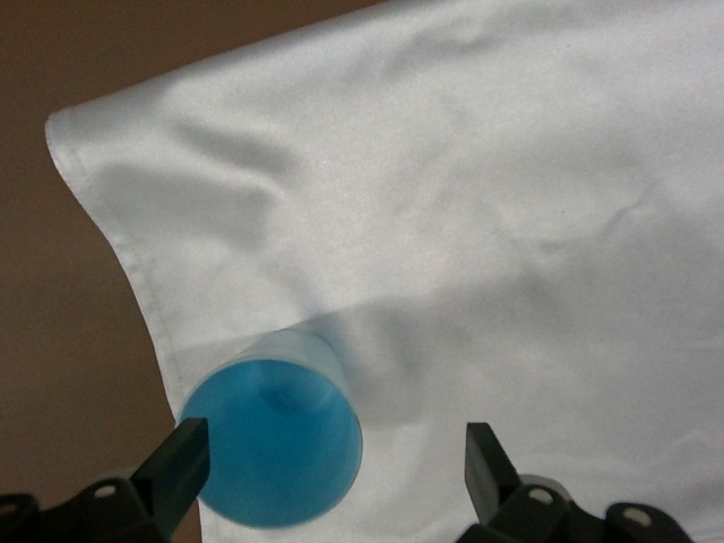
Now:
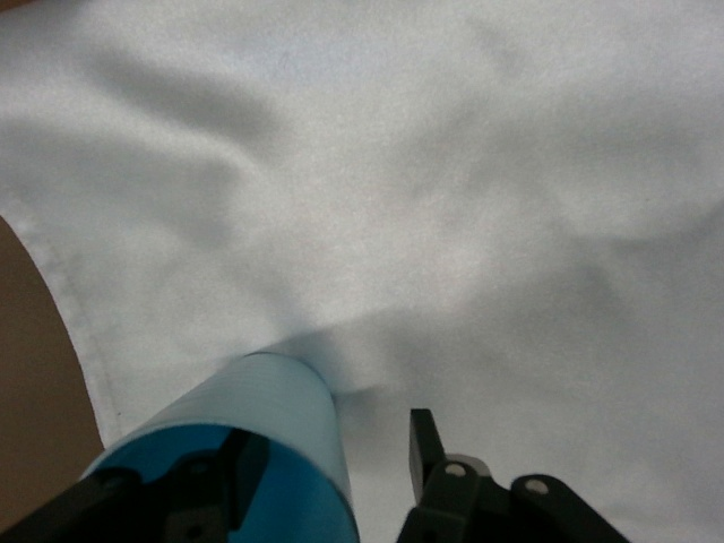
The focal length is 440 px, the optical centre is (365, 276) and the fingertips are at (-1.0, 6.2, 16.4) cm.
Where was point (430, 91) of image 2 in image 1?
[406, 138]
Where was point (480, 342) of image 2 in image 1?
[447, 318]
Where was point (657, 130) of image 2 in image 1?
[567, 163]
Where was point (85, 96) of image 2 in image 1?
[168, 148]
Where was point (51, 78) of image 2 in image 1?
[146, 137]
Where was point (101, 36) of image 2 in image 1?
[180, 108]
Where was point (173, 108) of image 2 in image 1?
[227, 154]
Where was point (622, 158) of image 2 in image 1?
[544, 183]
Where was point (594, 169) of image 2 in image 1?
[524, 191]
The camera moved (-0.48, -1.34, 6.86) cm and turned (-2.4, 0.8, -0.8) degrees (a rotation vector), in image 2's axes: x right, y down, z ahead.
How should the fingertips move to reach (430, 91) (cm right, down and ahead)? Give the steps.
In image 1: (406, 138)
Lens distortion: small
Corrected for the turn = (406, 138) rotated by (2.4, -0.8, 0.8) degrees = (402, 118)
Disparity in x = 402 - 430 = -28 px
Pixels from centre = 402 - 365 = 37 px
Depth = (focal length * move right - pixels from centre * move ahead) / disparity = (440 * (-0.48) - 37 * 6.86) / (-28) = (-211.2 - 253.82) / (-28) = -465.02 / (-28) = 16.6 cm
Right of the camera = (x - centre x) * depth / focal length = (430 - 365) * 16.6 / 440 = 2.5 cm
Down from the camera = (y - centre y) * depth / focal length = (91 - 276) * 16.6 / 440 = -7.0 cm
Offset = (right, down, depth) - fingertips = (2.5, -7.0, 16.6) - (-1.0, 6.2, 16.4) = (3.5, -13.2, 0.2) cm
Between the fingers? no
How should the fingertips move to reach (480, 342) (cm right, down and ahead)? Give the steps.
In image 1: (447, 318)
Lens distortion: small
Corrected for the turn = (447, 318) rotated by (2.4, -0.8, 0.8) degrees = (440, 300)
Disparity in y = 300 - 342 = -42 px
Pixels from centre = 300 - 276 = 24 px
Depth = (focal length * move down - pixels from centre * move ahead) / disparity = (440 * (-1.34) - 24 * 6.86) / (-42) = (-589.6 - 164.64) / (-42) = -754.24 / (-42) = 18.0 cm
Right of the camera = (x - centre x) * depth / focal length = (480 - 365) * 18.0 / 440 = 4.7 cm
Down from the camera = (y - centre y) * depth / focal length = (342 - 276) * 18.0 / 440 = 2.7 cm
Offset = (right, down, depth) - fingertips = (4.7, 2.7, 18.0) - (-1.0, 6.2, 16.4) = (5.7, -3.5, 1.6) cm
Between the fingers? no
